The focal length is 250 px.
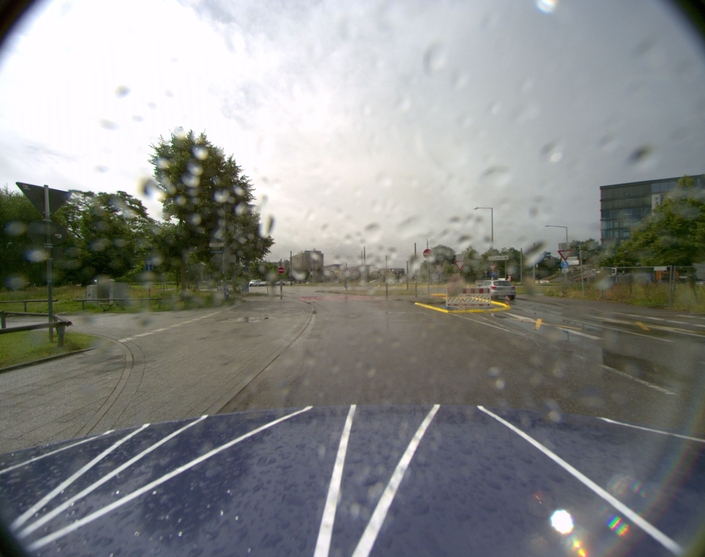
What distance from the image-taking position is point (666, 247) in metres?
31.6

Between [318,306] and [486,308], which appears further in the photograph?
[318,306]

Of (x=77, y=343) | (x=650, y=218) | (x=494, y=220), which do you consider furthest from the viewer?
(x=650, y=218)

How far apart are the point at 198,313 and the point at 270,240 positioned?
19.1m

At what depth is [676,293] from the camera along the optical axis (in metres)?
12.3

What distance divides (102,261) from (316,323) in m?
29.6

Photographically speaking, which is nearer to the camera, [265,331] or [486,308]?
[265,331]

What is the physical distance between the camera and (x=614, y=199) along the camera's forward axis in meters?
73.0

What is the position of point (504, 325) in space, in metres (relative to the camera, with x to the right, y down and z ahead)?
(16.79, 4.93, 27.63)

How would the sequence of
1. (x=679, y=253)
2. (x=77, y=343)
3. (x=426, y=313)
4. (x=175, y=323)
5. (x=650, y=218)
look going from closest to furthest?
(x=77, y=343) → (x=175, y=323) → (x=426, y=313) → (x=679, y=253) → (x=650, y=218)

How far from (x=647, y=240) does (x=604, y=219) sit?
5492cm

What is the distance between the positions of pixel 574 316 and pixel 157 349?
1461 cm

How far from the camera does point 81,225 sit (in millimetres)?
30835

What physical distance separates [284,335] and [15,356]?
557 cm

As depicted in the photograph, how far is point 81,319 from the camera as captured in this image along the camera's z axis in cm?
1156

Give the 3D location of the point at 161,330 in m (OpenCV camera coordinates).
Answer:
(-6.56, 1.66, 8.42)

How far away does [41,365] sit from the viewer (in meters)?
4.69

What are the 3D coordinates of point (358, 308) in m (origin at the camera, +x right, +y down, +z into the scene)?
(0.28, 1.57, 14.45)

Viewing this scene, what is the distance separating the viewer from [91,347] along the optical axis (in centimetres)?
619

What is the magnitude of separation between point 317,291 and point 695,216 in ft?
155

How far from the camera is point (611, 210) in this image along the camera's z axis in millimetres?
73372

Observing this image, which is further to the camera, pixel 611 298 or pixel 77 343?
pixel 611 298

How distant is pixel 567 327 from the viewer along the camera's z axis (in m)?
19.8
